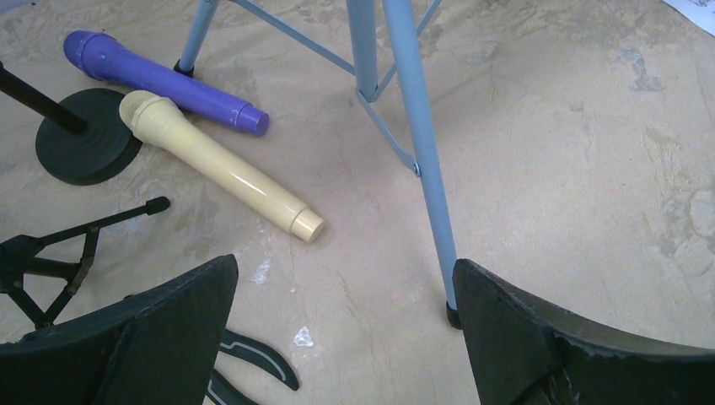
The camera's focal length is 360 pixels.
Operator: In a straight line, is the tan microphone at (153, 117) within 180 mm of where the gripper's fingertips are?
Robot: No.
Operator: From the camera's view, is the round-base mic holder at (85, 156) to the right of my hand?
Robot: No.
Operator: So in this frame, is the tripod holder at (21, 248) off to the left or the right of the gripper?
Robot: left
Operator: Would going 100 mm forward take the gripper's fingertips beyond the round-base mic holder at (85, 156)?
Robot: No.
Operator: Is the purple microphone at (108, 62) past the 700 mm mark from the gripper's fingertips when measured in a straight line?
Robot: No.
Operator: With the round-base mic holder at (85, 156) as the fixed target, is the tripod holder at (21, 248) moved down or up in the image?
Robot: up
